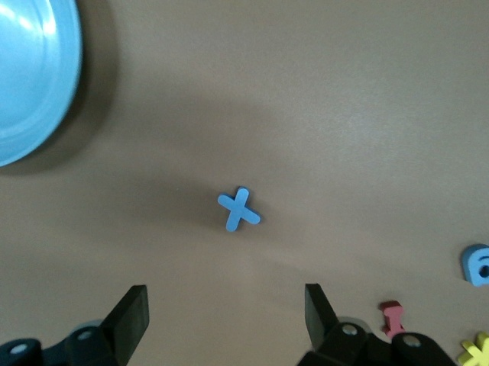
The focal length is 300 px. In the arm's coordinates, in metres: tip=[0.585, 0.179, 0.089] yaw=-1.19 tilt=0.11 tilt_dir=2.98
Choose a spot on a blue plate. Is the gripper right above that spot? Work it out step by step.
Blue plate: pixel (40, 30)
Going straight down, the gripper lands at: (238, 231)
Gap right in the picture ≈ -0.146 m
Gap up in the picture ≈ 0.163 m
Picture right, in the arm's axes = (cos(yaw), sin(yaw)) = (cos(-1.19), sin(-1.19)) = (0.372, -0.928)
Picture up, in the arm's axes = (-sin(yaw), cos(yaw)) = (0.928, 0.372)
Move = gap right × picture right + gap up × picture up = -0.146 × (0.372, -0.928) + 0.163 × (0.928, 0.372) = (0.097, 0.196) m
New position = tip + move = (0.585, 0.179) + (0.097, 0.196) = (0.682, 0.375) m
Length of the move = √(0.097² + 0.196²) = 0.219 m
Lined up (within 0.02 m)? 0.219 ≥ 0.02, so no
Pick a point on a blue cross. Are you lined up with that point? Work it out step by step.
Blue cross: pixel (240, 211)
Going straight down, the gripper lands at: (238, 231)
Gap right in the picture ≈ 0.002 m
Gap up in the picture ≈ 0.021 m
Picture right, in the arm's axes = (cos(yaw), sin(yaw)) = (cos(-1.19), sin(-1.19)) = (0.372, -0.928)
Picture up, in the arm's axes = (-sin(yaw), cos(yaw)) = (0.928, 0.372)
Move = gap right × picture right + gap up × picture up = 0.002 × (0.372, -0.928) + 0.021 × (0.928, 0.372) = (0.020, 0.006) m
New position = tip + move = (0.585, 0.179) + (0.020, 0.006) = (0.605, 0.185) m
Length of the move = √(0.020² + 0.006²) = 0.021 m
Lined up (within 0.02 m)? 0.021 ≥ 0.02, so no
